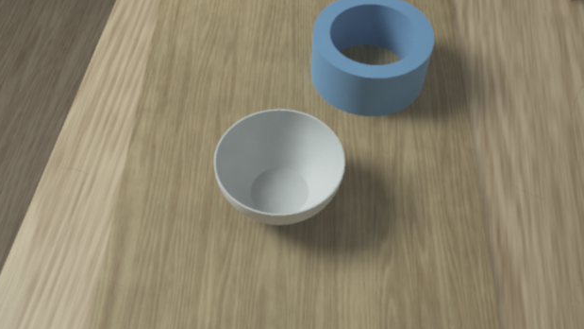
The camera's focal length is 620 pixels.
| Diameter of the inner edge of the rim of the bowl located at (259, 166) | 9.7 cm |
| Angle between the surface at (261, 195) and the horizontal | 0° |
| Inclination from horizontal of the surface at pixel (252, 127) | 77° |
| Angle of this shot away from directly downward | 36° |
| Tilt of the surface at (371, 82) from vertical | 1° |
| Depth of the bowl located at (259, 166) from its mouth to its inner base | 4.4 cm |
